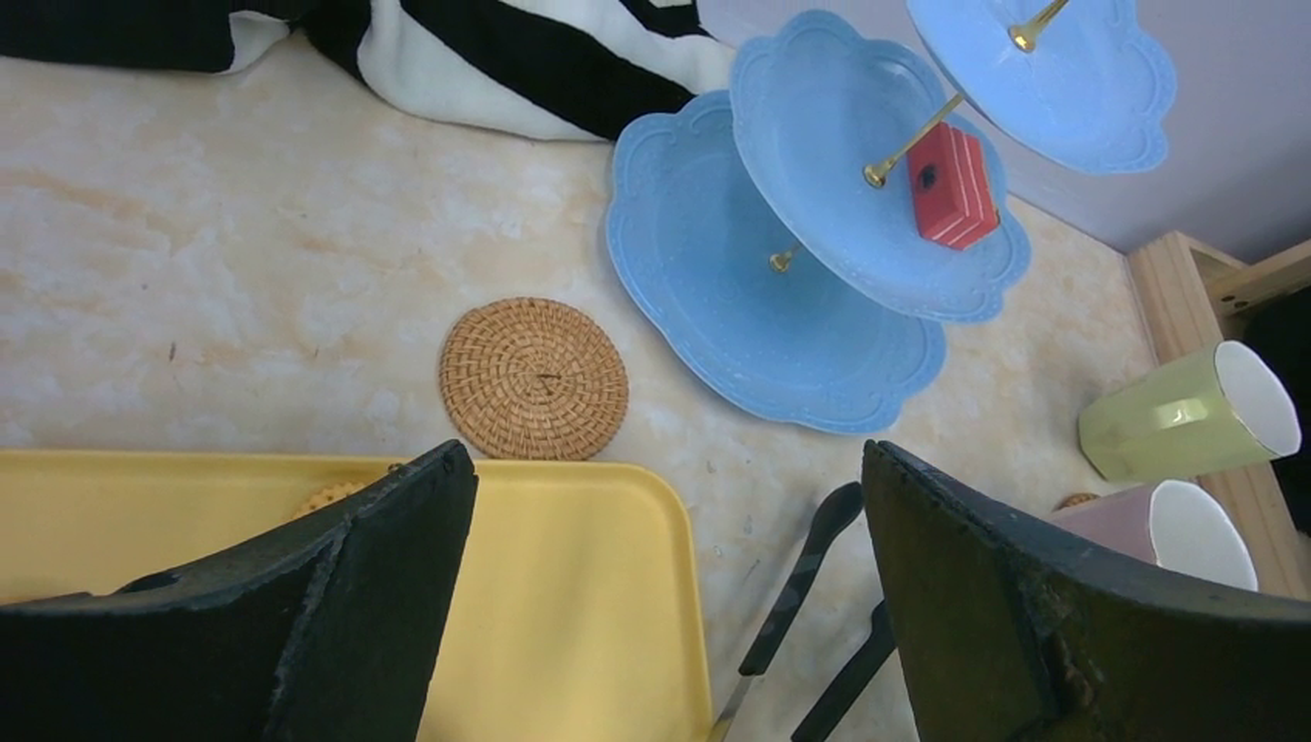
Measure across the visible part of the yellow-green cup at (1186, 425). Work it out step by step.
Real span ~ 7.9 cm
Endpoints: (1171, 363), (1199, 474)
Span in pixels = sqrt((1199 - 1171)**2 + (474 - 363)**2) = 114 px
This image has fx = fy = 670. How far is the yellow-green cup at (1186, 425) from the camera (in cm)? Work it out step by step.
Depth = focal length * real span / span in pixels = 670 * 7.9 / 114 = 46.4 cm
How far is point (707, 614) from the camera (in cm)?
34.3
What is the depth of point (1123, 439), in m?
0.486
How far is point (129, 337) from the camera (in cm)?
28.3
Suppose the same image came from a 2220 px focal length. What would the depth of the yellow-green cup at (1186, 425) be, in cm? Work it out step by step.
Depth = focal length * real span / span in pixels = 2220 * 7.9 / 114 = 153.8 cm
